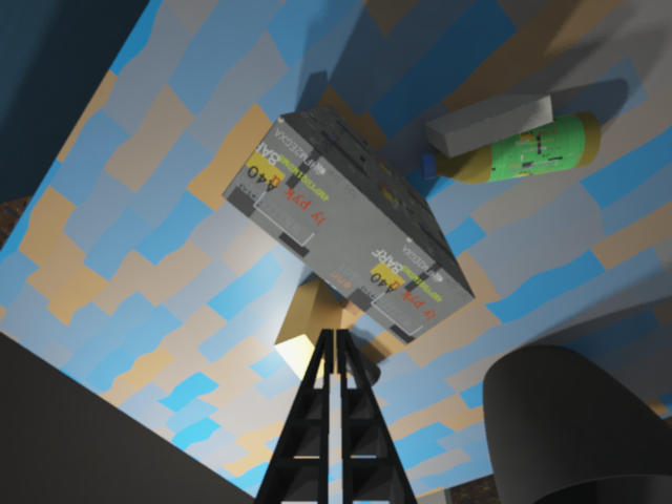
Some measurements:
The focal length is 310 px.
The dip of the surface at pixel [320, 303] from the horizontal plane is 90 degrees.
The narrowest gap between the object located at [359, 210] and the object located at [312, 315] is 13.3 cm.
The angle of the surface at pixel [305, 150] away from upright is 90 degrees.
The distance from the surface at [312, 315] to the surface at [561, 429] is 33.4 cm.
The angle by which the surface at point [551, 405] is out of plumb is 5 degrees.
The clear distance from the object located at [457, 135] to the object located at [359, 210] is 5.2 cm.
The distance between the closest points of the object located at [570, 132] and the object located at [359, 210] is 1.7 cm.
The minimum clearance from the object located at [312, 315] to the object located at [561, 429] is 25.4 cm.
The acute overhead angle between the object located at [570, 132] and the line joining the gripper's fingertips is 11 degrees.
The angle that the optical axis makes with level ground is 63 degrees.
